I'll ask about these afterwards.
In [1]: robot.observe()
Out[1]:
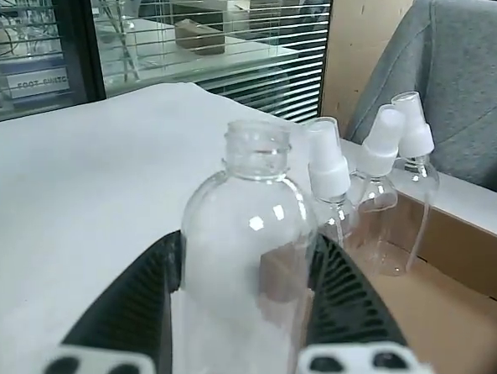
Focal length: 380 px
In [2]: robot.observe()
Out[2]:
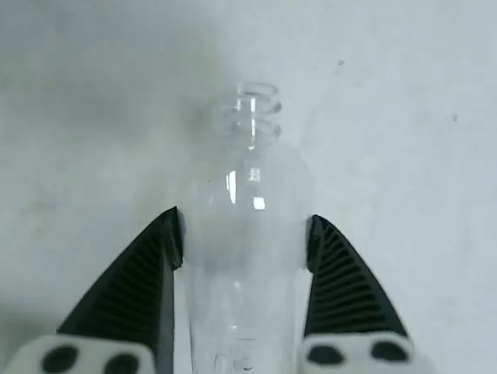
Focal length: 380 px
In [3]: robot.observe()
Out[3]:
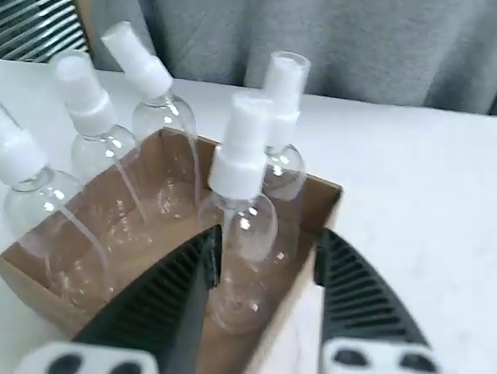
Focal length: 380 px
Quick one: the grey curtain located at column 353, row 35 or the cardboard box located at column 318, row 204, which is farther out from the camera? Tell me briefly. The grey curtain is more distant.
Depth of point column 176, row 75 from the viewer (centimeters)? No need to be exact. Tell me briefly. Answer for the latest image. It's 49 cm away.
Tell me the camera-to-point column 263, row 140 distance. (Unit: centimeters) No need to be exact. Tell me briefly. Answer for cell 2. Depth: 14 cm.
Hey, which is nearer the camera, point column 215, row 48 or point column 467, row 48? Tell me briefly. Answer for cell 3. Point column 467, row 48 is nearer the lens.
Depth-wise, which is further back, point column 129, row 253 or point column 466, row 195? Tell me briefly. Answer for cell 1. The farther one is point column 466, row 195.
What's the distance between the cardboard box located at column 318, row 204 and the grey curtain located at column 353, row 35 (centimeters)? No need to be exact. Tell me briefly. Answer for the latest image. Estimated: 22 cm.
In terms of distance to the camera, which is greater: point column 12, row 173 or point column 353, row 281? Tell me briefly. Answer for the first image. Point column 12, row 173 is farther.
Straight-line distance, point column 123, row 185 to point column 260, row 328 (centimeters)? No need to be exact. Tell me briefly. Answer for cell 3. Just about 14 cm.
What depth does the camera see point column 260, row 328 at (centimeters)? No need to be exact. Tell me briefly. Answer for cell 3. The depth is 24 cm.
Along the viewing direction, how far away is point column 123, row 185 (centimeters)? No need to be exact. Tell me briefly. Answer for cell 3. It's roughly 28 cm from the lens.
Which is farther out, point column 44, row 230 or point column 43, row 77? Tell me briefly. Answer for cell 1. Point column 43, row 77 is deeper.
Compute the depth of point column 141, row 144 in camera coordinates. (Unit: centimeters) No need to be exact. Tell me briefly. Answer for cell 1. It's about 53 cm away.
